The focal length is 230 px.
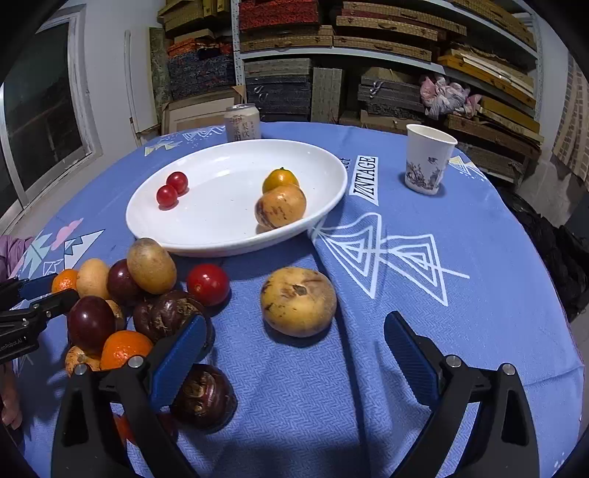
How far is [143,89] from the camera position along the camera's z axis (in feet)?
3.17

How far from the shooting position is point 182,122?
1.18 meters

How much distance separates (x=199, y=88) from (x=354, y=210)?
1.59 meters

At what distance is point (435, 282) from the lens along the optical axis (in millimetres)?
161

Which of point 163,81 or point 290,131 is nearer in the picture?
point 290,131

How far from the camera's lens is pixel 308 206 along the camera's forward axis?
231 mm

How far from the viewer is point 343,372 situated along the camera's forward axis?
12.1 centimetres

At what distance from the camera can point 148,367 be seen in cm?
6.2

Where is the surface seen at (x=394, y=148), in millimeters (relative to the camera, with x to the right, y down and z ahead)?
(195, -203, 386)

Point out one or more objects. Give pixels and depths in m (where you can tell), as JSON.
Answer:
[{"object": "white plate", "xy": [331, 191]}, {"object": "yellow speckled fruit", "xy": [298, 302], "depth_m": 0.122}]

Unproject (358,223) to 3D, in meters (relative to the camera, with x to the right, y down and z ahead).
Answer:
(0.060, -0.027, 0.215)

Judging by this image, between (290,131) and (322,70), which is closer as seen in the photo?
(290,131)

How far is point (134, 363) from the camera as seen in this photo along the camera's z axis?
60mm

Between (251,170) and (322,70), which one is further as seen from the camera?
(322,70)

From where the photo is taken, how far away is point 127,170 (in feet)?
1.28

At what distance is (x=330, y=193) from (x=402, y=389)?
184mm

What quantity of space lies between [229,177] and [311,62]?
116.4cm

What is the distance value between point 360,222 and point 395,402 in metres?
0.16
